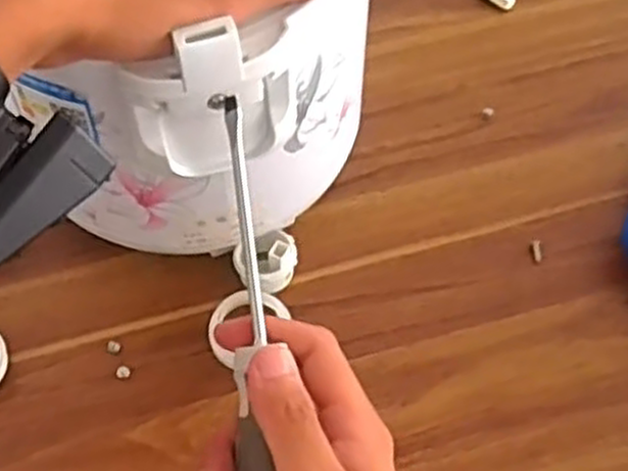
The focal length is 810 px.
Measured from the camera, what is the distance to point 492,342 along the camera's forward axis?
0.444 metres

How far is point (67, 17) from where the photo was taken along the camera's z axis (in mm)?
278

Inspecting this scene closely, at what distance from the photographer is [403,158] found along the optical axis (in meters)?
0.515

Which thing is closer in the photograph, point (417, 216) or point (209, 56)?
point (209, 56)

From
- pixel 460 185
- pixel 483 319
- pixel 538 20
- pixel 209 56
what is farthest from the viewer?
pixel 538 20

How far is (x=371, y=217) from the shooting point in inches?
19.31

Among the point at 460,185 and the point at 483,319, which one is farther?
the point at 460,185

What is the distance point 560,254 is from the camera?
47.4 cm

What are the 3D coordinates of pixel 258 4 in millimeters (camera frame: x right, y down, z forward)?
(-22, -91, 321)

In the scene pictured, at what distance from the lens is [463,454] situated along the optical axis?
41.2cm

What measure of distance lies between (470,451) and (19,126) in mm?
269

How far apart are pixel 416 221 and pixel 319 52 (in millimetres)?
158

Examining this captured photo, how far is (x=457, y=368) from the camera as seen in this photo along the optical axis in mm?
437

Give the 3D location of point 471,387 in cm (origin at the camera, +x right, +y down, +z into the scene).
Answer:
(8.3, 8.1, 43.1)

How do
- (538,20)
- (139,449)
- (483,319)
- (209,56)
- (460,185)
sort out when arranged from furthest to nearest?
(538,20) → (460,185) → (483,319) → (139,449) → (209,56)

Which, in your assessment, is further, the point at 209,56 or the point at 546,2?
the point at 546,2

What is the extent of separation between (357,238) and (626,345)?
0.158m

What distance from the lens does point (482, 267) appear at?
1.547 ft

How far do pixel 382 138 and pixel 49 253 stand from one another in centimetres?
22.0

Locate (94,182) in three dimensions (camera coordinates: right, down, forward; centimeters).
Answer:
(-8.2, -2.0, 29.7)

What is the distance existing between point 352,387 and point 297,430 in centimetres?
3.7

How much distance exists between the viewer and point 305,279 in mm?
465

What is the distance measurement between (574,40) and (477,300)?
0.735 ft
